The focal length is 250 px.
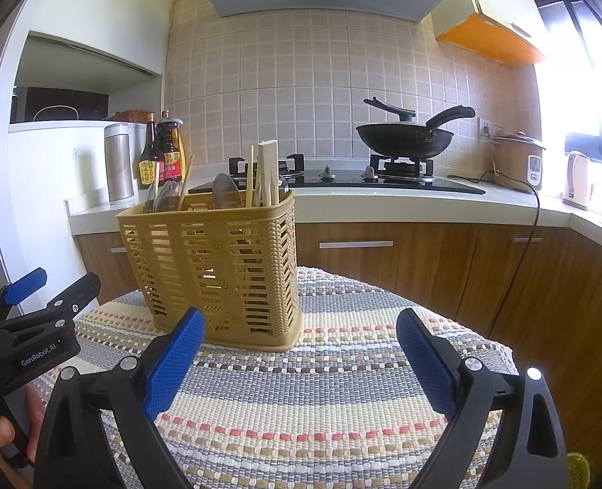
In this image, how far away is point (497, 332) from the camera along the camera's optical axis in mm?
564

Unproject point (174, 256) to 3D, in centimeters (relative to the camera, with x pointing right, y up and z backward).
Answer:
(-11.6, -1.1, -20.8)

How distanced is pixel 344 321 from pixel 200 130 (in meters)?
0.98

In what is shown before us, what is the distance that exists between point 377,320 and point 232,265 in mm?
173

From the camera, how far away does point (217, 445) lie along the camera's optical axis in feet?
0.45

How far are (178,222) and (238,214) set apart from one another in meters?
0.06

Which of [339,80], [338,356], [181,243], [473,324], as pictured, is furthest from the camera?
[339,80]

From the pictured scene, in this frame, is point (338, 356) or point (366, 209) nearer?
point (338, 356)

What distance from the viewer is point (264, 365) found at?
8.56 inches

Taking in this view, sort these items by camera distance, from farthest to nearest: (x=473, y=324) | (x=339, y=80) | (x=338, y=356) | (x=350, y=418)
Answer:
1. (x=339, y=80)
2. (x=473, y=324)
3. (x=338, y=356)
4. (x=350, y=418)

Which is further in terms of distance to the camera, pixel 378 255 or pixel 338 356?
pixel 378 255

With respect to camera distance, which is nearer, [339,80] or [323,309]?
[323,309]

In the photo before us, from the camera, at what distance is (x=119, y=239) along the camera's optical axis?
461 millimetres

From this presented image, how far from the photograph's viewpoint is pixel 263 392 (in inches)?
7.39

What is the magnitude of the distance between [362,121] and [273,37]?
53.4cm

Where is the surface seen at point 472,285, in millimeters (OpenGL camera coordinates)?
(434, -104, -519)

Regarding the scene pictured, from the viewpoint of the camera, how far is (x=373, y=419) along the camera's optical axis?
0.15m

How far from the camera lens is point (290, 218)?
214mm

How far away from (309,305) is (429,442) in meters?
0.21

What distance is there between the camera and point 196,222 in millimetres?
189

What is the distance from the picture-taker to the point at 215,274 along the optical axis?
0.682 feet

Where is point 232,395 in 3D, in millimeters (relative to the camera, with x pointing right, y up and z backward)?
(-60, -132, -184)

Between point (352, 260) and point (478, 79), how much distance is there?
1.19 meters
